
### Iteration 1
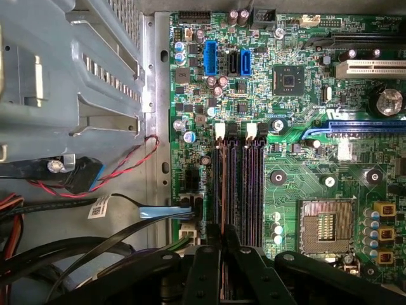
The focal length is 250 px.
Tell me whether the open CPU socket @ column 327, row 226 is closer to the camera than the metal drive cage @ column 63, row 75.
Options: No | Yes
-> No
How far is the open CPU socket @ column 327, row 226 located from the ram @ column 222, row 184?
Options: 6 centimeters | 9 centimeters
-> 9 centimeters
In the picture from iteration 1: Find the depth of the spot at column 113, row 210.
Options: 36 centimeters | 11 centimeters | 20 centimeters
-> 20 centimeters
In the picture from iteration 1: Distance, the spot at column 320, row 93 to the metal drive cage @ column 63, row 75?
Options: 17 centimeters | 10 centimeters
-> 17 centimeters

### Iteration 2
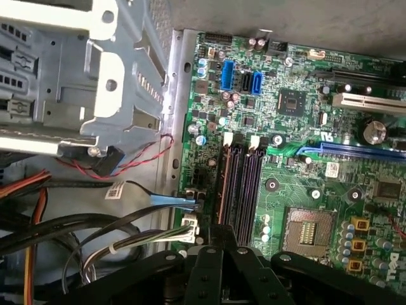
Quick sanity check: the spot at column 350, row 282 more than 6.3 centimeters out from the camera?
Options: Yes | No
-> Yes
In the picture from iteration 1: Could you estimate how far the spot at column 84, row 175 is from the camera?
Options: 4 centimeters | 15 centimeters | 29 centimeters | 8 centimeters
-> 15 centimeters
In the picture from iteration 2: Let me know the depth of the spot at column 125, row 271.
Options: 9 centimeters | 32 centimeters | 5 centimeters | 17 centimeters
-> 9 centimeters
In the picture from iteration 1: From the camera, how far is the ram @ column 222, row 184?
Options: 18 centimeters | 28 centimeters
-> 18 centimeters
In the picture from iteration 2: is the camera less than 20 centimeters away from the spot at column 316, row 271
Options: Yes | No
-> Yes
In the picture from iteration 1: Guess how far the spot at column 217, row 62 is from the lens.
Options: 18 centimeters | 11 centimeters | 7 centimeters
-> 18 centimeters
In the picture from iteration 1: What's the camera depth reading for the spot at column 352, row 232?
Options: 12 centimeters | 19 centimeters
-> 19 centimeters
